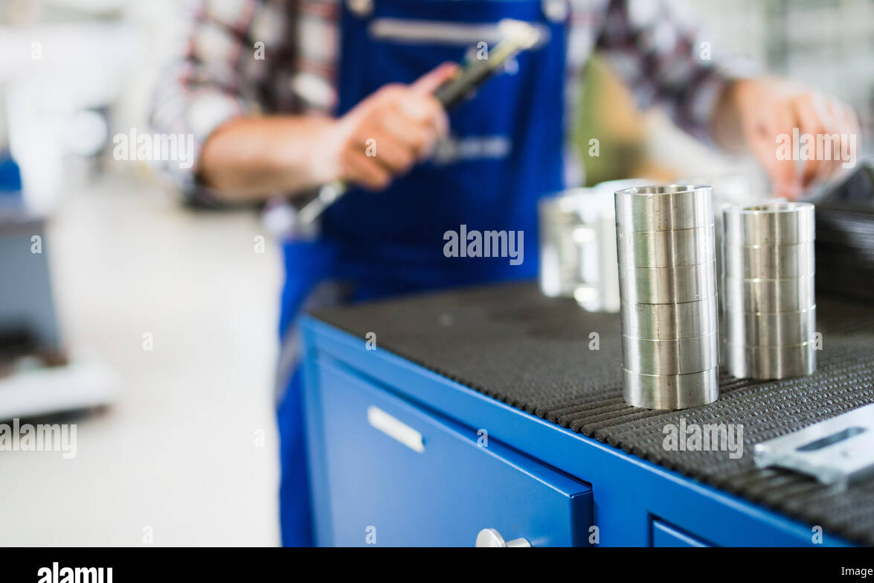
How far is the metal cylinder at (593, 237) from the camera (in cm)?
111.1
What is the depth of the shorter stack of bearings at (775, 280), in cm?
74.7
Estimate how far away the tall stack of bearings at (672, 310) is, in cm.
67.5
